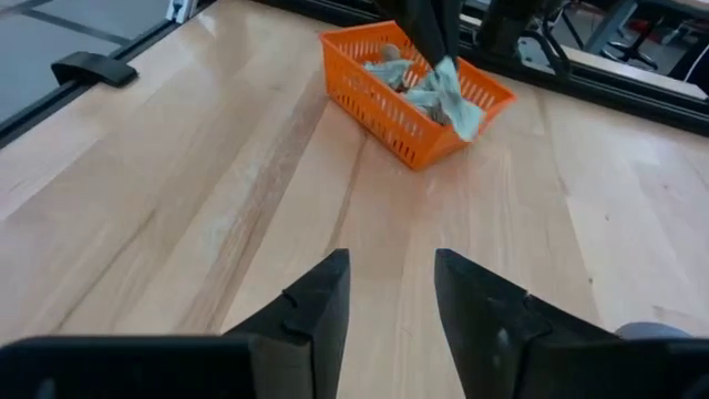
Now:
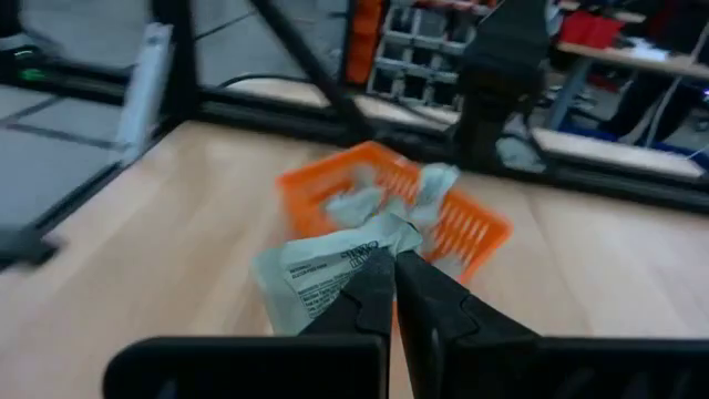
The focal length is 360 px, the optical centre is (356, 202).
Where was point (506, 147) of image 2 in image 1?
[525, 48]
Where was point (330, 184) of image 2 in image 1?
[362, 51]
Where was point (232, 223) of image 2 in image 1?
[274, 79]
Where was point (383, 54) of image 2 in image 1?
out of view
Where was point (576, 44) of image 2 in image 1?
out of view
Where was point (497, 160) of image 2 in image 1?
[516, 58]
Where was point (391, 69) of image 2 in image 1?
out of view
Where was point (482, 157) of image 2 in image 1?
[501, 56]
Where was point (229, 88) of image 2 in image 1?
out of view
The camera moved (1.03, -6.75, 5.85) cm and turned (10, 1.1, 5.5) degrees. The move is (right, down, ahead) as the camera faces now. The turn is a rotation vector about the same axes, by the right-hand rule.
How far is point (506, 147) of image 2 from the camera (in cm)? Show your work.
Match in image 1: (525, 48)
Lens distortion: small
Corrected for the turn = (525, 48) rotated by (-10, -1.1, -5.5) degrees = (495, 105)
Parallax in y = 105 - 147 = -42 px
Pixels from centre = 105 - 202 = -97 px
Depth = (focal length · move down - pixels from centre · move ahead) / parallax = (360 · (-6.75) - (-97) · 5.85) / (-42) = (-2430 - (-567.45)) / (-42) = -1862.55 / (-42) = 44.3 cm
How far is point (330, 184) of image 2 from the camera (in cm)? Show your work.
Match in image 1: (362, 51)
Lens distortion: small
Corrected for the turn = (362, 51) rotated by (-10, -1.1, -5.5) degrees = (344, 121)
Parallax in y = 121 - 184 = -63 px
Pixels from centre = 121 - 202 = -81 px
Depth = (focal length · move down - pixels from centre · move ahead) / parallax = (360 · (-6.75) - (-81) · 5.85) / (-63) = (-2430 - (-473.85)) / (-63) = -1956.15 / (-63) = 31.1 cm
